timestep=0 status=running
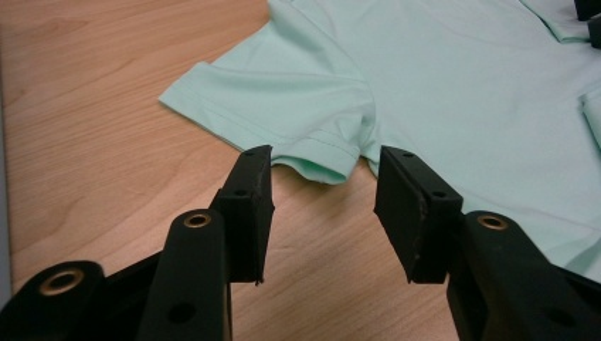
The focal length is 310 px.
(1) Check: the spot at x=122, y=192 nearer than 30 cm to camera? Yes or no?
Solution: yes
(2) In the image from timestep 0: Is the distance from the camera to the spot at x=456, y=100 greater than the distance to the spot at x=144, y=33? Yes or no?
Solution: no
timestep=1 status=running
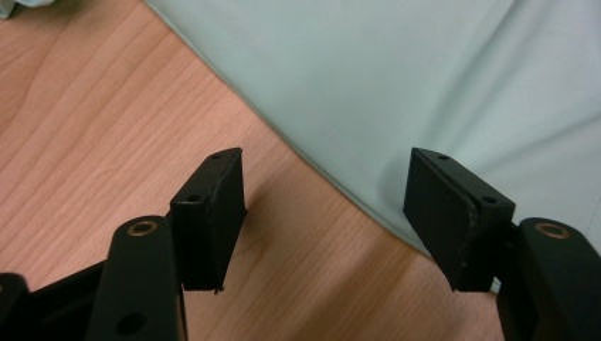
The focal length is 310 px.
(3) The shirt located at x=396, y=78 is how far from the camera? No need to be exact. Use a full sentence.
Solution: The estimated depth of the shirt located at x=396, y=78 from the camera is 12 cm.
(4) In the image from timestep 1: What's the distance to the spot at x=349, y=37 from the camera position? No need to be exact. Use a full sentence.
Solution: The spot at x=349, y=37 sits 13 cm from the camera.
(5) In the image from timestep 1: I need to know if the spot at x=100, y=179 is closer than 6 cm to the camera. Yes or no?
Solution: no
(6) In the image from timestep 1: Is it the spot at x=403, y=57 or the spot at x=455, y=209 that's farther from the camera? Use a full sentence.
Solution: Out of the spot at x=403, y=57 and the spot at x=455, y=209, the one further from the camera is the spot at x=403, y=57.
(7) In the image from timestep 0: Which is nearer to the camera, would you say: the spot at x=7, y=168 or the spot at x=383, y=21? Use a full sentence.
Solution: Out of the spot at x=7, y=168 and the spot at x=383, y=21, closest to the camera is the spot at x=7, y=168.
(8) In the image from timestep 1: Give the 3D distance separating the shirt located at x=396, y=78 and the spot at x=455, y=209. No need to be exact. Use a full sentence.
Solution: The Euclidean distance from the shirt located at x=396, y=78 to the spot at x=455, y=209 measures 7 cm.
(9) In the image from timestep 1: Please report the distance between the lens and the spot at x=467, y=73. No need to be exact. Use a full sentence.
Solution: The spot at x=467, y=73 sits 12 cm from the camera.
